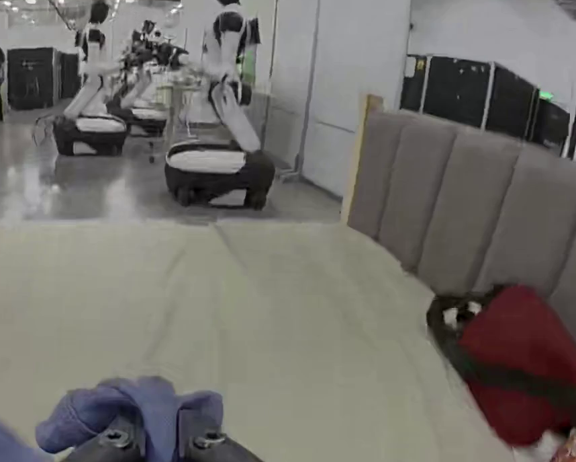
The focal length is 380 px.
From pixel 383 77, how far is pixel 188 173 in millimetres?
1452

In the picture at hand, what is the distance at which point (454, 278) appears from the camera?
0.73 metres

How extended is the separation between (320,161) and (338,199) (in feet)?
1.16

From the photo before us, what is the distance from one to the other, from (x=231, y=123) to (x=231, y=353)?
2044mm

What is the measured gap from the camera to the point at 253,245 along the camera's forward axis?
861 mm

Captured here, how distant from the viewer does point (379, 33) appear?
2.41 metres

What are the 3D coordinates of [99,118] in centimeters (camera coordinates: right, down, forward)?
(-170.8, -109.5, 316.4)

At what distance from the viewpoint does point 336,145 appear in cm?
293.2

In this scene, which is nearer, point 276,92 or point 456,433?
point 456,433

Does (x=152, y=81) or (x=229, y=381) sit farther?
(x=152, y=81)

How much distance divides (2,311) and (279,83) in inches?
136.94

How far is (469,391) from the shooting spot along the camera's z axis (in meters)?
0.52

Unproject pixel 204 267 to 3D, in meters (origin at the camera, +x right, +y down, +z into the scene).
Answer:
(-0.161, 0.070, 0.724)

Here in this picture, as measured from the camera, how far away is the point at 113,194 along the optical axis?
2.40 meters

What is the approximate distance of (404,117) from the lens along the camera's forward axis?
87.5 cm

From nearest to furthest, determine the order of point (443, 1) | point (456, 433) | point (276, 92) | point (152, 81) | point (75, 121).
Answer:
point (456, 433)
point (75, 121)
point (276, 92)
point (152, 81)
point (443, 1)

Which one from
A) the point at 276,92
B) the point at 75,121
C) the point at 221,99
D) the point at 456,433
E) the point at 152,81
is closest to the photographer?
the point at 456,433

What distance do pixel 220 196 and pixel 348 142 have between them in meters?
1.08

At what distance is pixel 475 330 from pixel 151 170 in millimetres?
2933

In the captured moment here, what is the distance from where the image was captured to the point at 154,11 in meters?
6.43

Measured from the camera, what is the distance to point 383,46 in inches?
94.55

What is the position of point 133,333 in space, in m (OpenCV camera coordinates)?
(-0.212, 0.146, 0.491)

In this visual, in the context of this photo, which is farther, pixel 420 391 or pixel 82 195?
pixel 82 195
